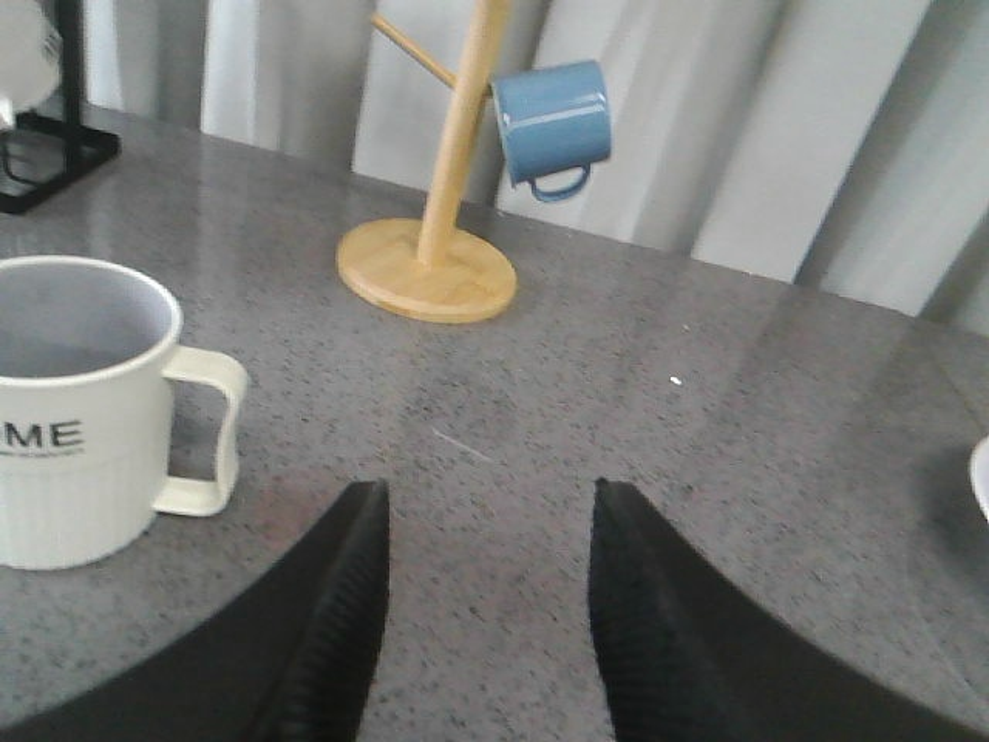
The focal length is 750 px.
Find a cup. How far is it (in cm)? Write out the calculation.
Location: (90, 351)
Endpoints: (124, 268), (124, 544)
Apparent size = 544 − 268 = 276 px
Physical size ≈ 11.0 cm
Distance from the camera = focal length × physical size ÷ apparent size = 750 × 11.0 ÷ 276 = 29.9 cm
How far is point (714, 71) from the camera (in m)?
0.616
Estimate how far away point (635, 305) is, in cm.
59.4
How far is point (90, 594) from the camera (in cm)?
28.8
